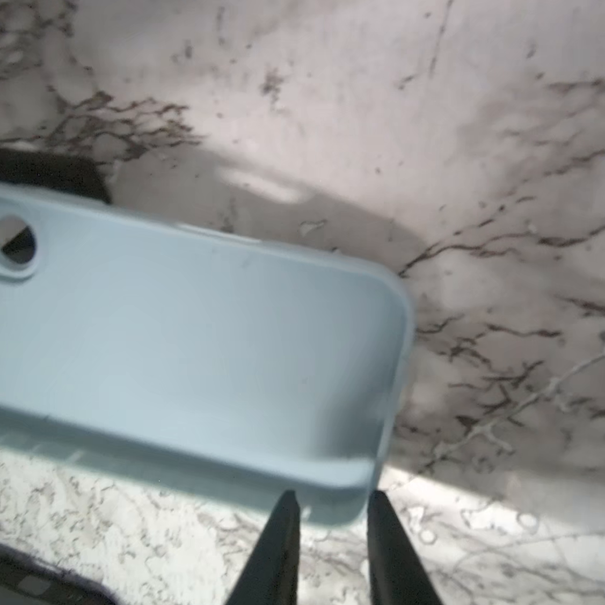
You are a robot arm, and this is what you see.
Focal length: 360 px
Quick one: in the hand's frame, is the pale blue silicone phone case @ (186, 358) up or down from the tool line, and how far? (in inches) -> 1.0 inches up
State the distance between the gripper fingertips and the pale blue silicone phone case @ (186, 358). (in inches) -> 2.3 inches
